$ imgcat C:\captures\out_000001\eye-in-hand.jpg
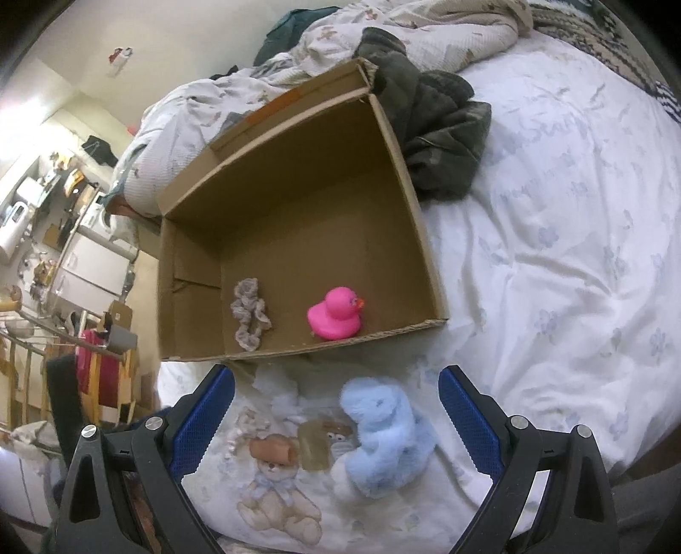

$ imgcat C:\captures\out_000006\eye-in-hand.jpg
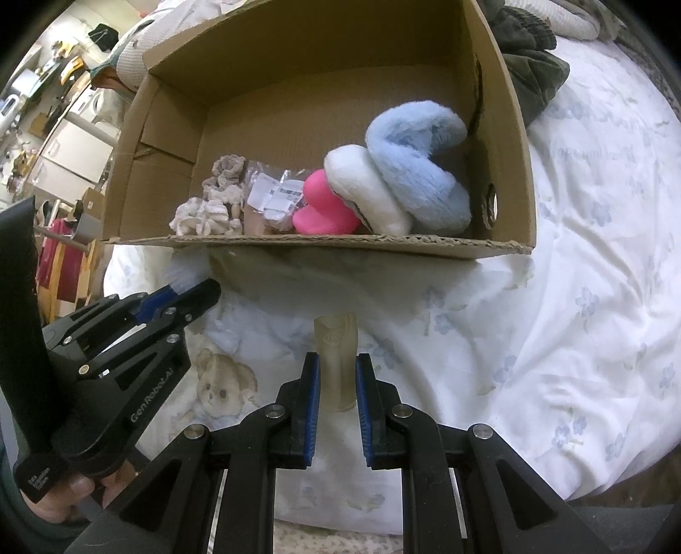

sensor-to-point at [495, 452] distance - 5.3cm
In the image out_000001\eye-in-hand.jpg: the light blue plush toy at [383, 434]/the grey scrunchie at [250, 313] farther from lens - the grey scrunchie
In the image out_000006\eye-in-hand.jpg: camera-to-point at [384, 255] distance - 16.1cm
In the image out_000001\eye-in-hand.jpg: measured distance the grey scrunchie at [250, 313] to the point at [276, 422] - 13.1cm
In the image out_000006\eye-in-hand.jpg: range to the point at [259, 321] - 18.3cm
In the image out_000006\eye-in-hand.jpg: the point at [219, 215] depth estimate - 18.7cm
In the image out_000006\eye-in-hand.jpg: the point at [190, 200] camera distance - 19.2cm
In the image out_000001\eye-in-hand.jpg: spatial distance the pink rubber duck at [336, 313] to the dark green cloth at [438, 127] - 21.9cm
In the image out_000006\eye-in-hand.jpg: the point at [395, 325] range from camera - 16.0cm
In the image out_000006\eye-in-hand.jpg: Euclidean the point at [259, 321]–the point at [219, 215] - 9.1cm
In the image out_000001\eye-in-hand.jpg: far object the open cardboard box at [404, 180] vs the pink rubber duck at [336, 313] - the pink rubber duck
